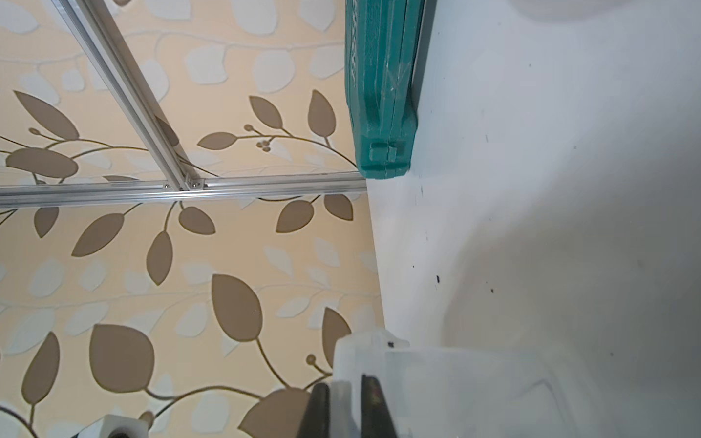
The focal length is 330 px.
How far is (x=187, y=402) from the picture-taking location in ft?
1.83

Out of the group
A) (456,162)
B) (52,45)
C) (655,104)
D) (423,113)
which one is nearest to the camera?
(655,104)

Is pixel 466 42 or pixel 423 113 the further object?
pixel 423 113

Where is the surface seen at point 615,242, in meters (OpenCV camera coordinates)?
(0.081, 0.007, 0.104)

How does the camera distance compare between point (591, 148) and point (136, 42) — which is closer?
point (591, 148)

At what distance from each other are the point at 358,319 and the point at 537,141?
55.0cm

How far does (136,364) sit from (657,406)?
2.302 ft

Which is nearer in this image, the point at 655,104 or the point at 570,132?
the point at 655,104

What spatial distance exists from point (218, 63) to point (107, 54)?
0.485 feet

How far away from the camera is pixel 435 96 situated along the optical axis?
253mm

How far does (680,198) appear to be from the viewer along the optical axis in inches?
3.33

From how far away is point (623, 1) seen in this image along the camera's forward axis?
9.5cm

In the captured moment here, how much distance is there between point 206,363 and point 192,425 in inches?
3.52

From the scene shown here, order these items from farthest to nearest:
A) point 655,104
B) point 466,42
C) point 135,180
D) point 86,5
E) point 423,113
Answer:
point 135,180 → point 86,5 → point 423,113 → point 466,42 → point 655,104

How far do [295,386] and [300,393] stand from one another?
0.047 feet

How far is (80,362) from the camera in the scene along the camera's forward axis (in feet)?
1.88

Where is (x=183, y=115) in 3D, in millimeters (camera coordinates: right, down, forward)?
(-304, -177, 584)

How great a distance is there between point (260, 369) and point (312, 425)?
57.3cm

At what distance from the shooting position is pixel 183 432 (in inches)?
21.19

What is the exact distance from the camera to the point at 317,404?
8.3 centimetres

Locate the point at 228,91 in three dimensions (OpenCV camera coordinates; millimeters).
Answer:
(-210, -205, 552)

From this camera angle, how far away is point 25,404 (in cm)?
53.9

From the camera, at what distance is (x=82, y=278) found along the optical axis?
643mm
